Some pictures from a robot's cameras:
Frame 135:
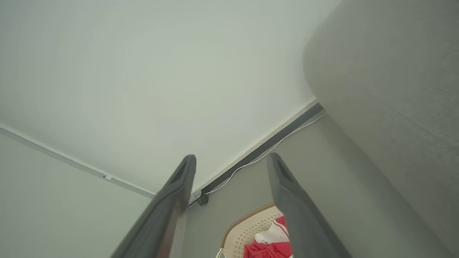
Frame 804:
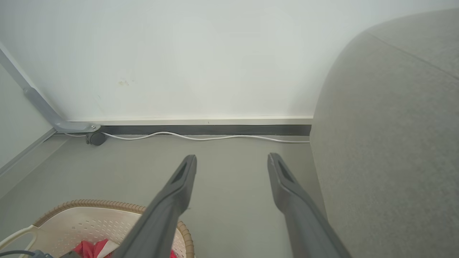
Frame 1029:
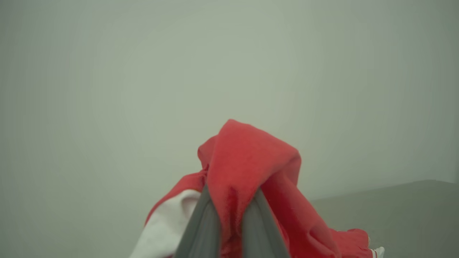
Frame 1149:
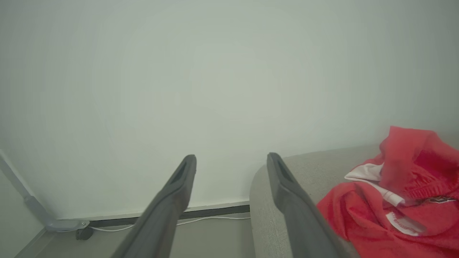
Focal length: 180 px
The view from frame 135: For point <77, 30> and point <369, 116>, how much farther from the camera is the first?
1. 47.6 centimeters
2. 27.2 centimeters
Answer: 2.
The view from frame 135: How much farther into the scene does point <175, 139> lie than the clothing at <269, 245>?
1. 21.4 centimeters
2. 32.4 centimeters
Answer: 2.
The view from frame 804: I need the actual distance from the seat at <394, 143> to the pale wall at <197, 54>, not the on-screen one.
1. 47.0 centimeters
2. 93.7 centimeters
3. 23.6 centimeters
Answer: 1.
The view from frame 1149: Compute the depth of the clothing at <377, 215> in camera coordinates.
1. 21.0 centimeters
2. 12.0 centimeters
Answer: 1.
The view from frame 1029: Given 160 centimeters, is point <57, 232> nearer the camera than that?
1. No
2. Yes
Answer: 2.
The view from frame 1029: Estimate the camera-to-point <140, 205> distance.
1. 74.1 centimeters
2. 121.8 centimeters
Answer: 1.
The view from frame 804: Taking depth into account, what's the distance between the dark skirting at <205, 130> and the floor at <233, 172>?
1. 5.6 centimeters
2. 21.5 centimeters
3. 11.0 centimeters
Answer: 2.
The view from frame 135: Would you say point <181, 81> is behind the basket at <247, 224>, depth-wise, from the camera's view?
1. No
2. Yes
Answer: 2.
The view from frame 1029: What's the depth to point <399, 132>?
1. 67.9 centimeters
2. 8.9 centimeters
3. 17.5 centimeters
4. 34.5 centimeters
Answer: 1.
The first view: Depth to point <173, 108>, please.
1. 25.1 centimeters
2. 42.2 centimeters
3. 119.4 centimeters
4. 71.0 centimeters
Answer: 4.
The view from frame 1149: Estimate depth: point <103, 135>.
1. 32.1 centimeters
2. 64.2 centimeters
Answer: 2.
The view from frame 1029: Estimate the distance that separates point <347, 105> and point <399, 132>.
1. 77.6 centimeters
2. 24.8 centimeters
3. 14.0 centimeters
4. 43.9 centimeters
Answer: 2.
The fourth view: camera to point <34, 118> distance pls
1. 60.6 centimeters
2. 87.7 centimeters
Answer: 1.
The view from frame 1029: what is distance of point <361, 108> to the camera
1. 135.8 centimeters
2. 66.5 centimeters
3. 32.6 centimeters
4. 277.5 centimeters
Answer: 2.
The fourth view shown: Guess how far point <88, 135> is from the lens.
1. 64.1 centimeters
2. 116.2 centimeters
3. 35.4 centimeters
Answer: 1.
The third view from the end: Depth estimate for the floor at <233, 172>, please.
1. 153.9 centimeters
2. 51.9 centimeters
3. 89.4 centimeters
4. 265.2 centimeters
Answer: 2.
